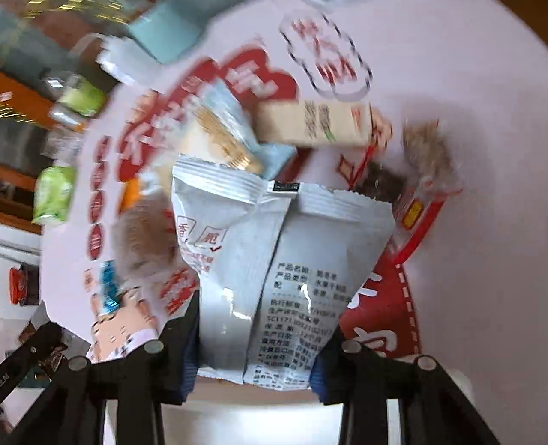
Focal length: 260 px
How much distance lies between the surface at 318,124 and the surface at 288,301, point to point? Answer in centimetres.
=> 20.1 cm
What is the true 3D distance from the surface at 299,311 to the surface at 380,57? Answer in centimetres.
=> 31.5 cm
So how far away from us is the surface at 299,311 in this picture? Answer in centimetres.
=> 8.2 cm
How far is the surface at 297,129 to the surface at 180,392? Answer in centimetres.
=> 23.4 cm
